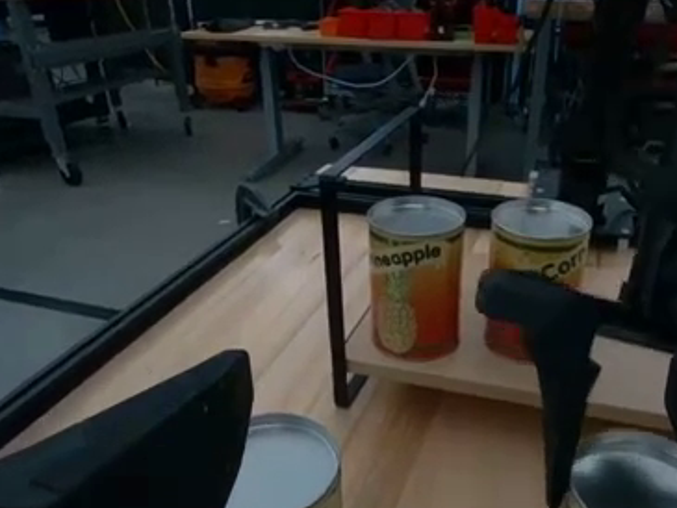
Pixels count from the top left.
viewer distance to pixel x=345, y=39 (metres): 3.11
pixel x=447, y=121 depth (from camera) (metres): 3.70
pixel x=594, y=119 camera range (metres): 0.58
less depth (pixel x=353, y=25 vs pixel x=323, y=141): pixel x=353, y=25
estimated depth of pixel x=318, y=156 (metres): 3.76
